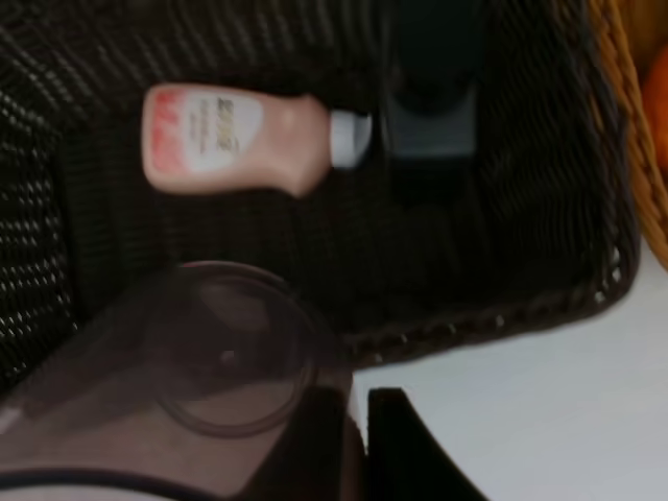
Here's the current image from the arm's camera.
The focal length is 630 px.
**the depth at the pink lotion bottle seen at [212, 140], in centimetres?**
~30.5 centimetres

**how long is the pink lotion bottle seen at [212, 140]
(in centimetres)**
~11.0 centimetres

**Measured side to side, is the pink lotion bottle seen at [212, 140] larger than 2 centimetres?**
yes

